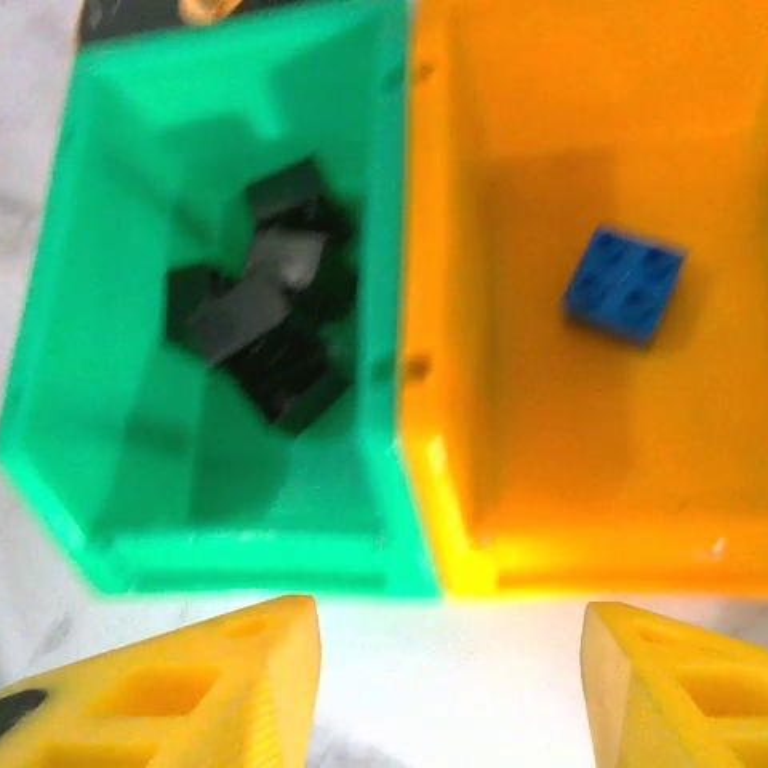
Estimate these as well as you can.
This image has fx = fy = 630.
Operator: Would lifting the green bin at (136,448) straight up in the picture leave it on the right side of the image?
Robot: no
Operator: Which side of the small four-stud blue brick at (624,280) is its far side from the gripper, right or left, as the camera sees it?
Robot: right
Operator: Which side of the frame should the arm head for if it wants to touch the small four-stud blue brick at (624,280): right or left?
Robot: right
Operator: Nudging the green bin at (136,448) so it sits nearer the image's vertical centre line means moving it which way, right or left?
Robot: right
